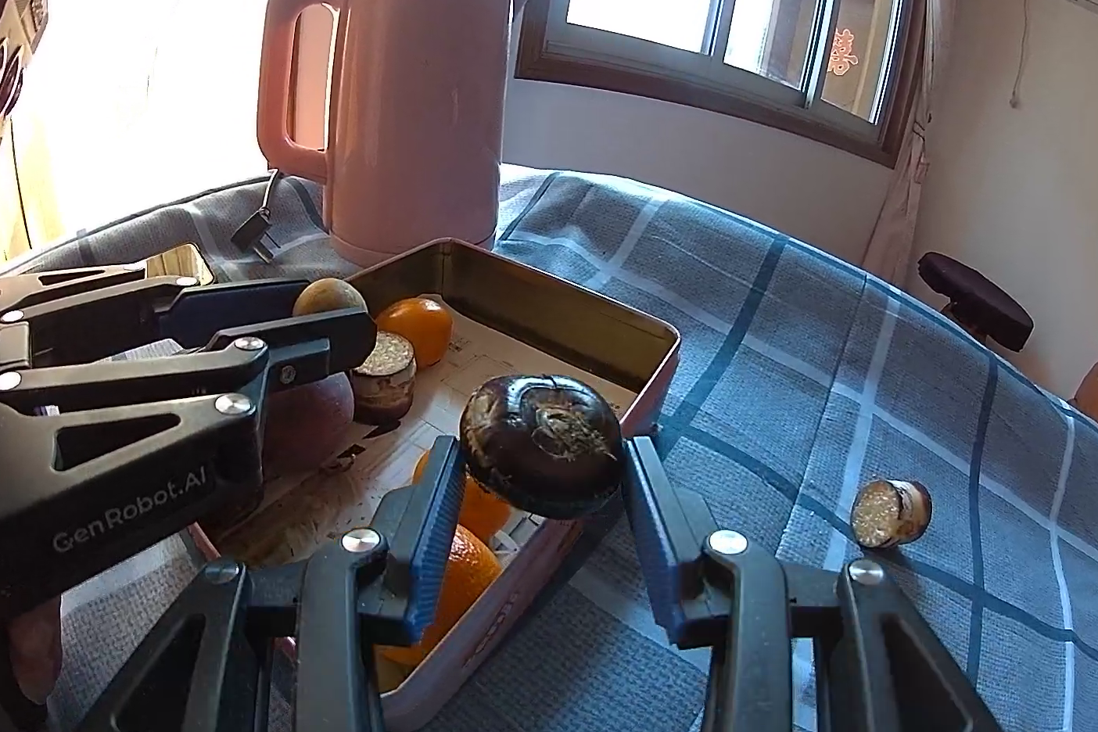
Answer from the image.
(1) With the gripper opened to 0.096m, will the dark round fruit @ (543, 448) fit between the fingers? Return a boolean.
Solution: True
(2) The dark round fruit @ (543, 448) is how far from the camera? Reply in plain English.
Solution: It's roughly 0.107m from the lens.
